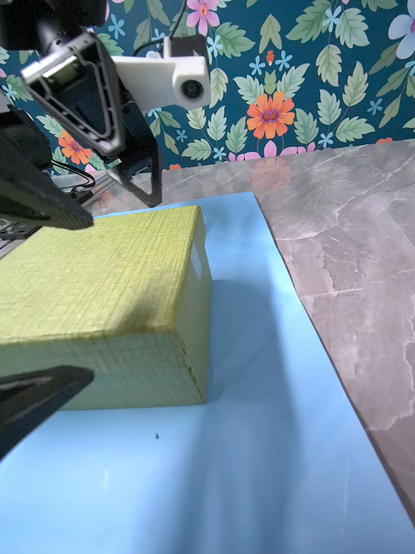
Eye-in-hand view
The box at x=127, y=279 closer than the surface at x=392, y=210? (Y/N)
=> Y.
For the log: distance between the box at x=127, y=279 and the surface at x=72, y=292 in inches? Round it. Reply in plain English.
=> It comes to 1 inch.
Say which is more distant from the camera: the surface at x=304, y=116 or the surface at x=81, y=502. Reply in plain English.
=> Probably the surface at x=304, y=116.
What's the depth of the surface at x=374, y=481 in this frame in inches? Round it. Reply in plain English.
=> Looks like 4 inches.
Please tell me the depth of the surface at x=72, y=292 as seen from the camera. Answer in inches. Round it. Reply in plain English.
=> Close to 5 inches.
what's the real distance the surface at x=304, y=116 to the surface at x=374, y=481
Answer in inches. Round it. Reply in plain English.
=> 27 inches
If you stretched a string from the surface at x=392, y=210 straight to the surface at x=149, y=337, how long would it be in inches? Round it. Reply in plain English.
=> My estimate is 13 inches.
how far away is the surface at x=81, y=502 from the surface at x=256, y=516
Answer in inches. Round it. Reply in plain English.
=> Best guess: 3 inches.
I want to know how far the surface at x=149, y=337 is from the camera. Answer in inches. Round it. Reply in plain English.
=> I'd say 4 inches.
